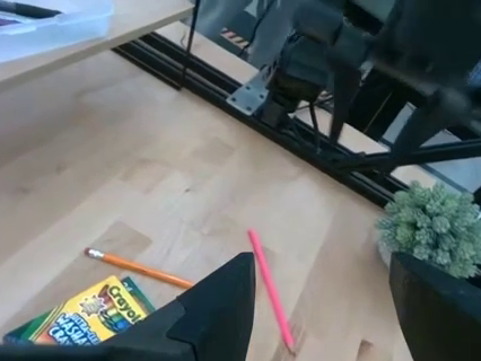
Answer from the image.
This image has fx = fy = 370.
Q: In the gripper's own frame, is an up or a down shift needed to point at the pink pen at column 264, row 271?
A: down
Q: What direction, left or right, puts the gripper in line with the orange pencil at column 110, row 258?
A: left
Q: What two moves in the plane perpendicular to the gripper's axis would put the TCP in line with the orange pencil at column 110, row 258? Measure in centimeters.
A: 21 cm left, 13 cm down
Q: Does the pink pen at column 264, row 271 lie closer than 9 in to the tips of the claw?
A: no
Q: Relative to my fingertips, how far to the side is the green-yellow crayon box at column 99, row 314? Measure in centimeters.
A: 19 cm left
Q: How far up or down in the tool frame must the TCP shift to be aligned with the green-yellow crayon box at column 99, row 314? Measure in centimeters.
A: 15 cm down
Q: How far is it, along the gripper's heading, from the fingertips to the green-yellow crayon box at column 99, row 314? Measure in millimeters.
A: 184 mm
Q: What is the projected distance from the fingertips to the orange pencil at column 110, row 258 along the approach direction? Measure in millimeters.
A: 253 mm
